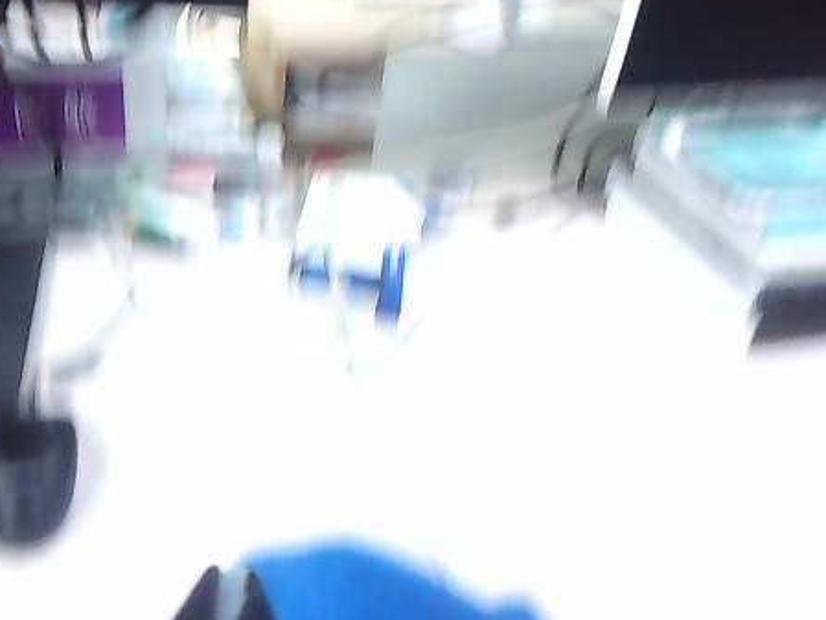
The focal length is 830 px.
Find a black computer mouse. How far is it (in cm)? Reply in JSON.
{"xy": [24, 455], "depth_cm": 48.7}
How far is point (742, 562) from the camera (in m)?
0.508
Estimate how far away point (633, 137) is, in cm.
85.2
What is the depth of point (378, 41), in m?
0.822
